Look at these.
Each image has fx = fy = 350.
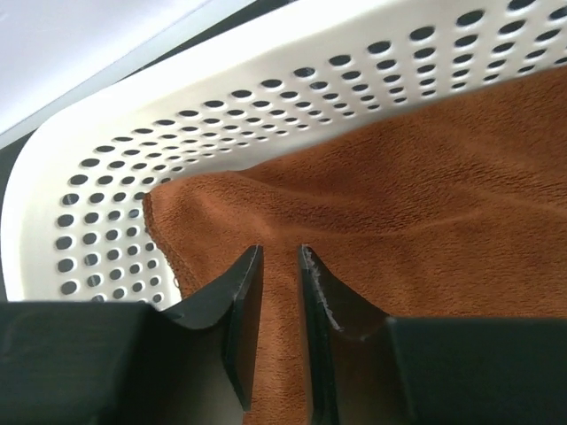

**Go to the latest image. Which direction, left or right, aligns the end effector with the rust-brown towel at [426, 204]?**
Right

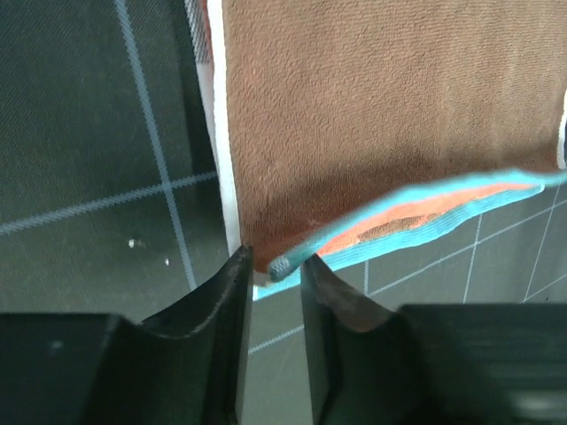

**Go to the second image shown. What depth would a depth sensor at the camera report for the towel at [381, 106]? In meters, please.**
Around 0.166 m

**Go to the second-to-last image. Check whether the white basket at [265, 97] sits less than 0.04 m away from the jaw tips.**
No

